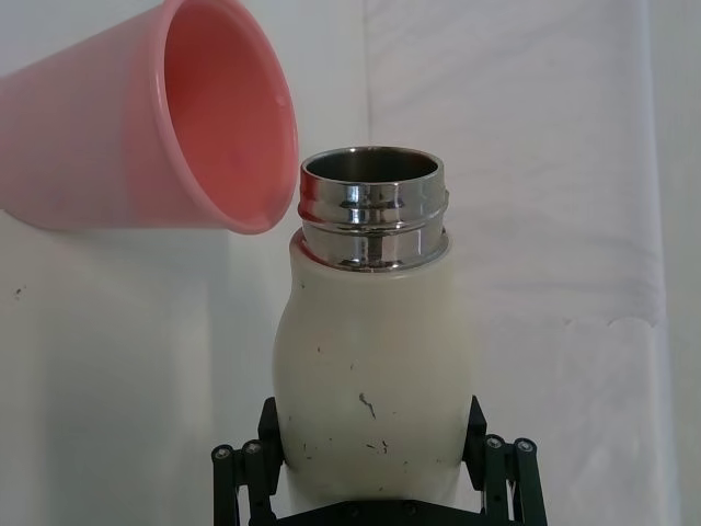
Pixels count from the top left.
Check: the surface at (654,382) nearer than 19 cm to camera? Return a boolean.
False
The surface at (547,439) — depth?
47.2 cm
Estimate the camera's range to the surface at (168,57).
14.8 cm
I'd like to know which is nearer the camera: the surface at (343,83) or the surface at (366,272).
The surface at (366,272)
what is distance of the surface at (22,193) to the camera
13.5 cm
